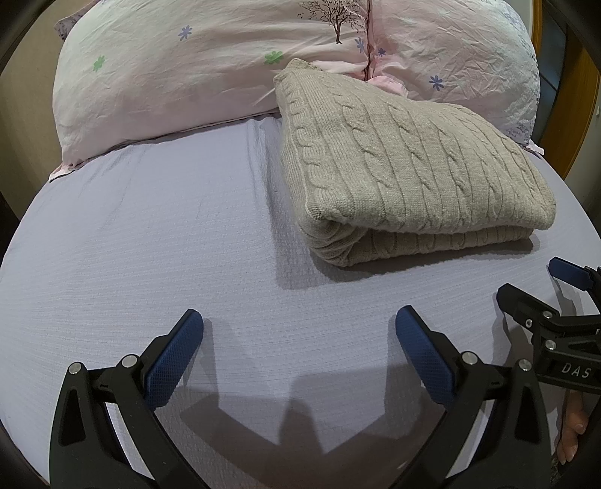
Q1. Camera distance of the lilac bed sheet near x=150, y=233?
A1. About 13.9 cm from the camera.

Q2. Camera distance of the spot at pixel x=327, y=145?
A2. About 9.9 cm from the camera.

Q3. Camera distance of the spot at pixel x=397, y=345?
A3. About 9.8 cm from the camera.

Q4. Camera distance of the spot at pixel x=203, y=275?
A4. About 12.2 cm from the camera.

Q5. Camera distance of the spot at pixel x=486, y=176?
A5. About 10.2 cm from the camera.

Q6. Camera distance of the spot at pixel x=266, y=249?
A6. About 13.2 cm from the camera.

